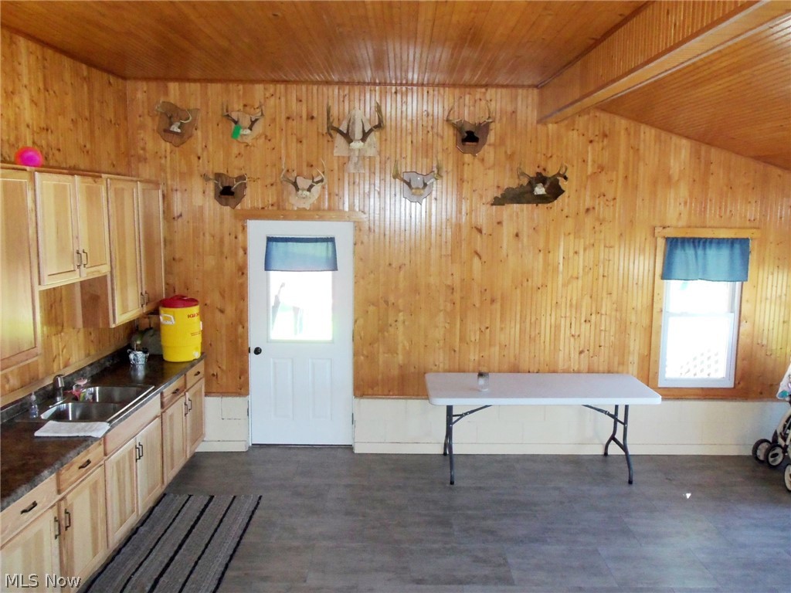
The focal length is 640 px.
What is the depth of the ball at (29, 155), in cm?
368.2
